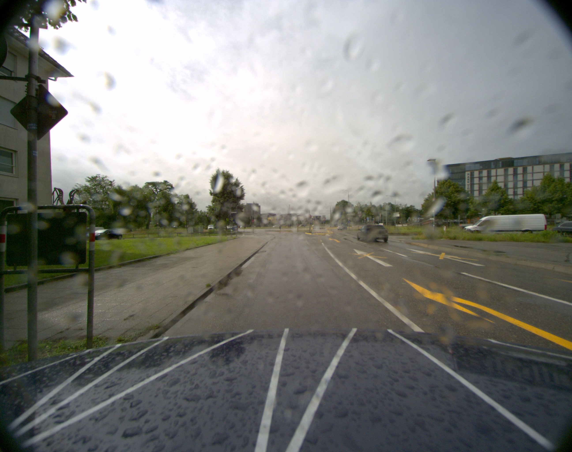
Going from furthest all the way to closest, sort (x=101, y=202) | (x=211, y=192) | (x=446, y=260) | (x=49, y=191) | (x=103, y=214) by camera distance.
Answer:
(x=101, y=202) > (x=103, y=214) > (x=211, y=192) > (x=49, y=191) > (x=446, y=260)

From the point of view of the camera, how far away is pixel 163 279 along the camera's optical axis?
6211 mm

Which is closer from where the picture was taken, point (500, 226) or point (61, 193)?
point (61, 193)

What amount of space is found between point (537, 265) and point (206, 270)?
448 inches

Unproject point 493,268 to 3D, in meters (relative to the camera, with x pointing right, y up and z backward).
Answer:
(8.07, -1.57, -7.87)

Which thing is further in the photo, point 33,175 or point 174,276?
point 33,175

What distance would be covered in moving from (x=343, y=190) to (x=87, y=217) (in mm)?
58213

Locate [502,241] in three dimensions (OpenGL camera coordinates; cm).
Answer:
(1650, -100, -1541)

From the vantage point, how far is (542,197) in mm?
46657

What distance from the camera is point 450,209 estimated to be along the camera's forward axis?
51647 millimetres

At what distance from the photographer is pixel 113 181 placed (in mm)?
47141

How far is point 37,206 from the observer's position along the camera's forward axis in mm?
12195

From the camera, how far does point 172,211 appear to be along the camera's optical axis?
46.3 metres

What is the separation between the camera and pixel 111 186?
154 feet

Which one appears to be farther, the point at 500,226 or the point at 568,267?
the point at 500,226

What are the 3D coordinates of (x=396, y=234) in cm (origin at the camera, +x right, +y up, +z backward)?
(1590, -97, -2924)

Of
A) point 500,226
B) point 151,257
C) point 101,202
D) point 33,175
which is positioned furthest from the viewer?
point 101,202

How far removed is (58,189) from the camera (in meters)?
15.9

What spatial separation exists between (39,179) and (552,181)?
282ft

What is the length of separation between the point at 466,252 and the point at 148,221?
205 feet

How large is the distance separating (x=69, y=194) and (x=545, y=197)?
3272 inches

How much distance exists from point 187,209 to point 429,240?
198ft

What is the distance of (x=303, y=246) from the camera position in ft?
51.0
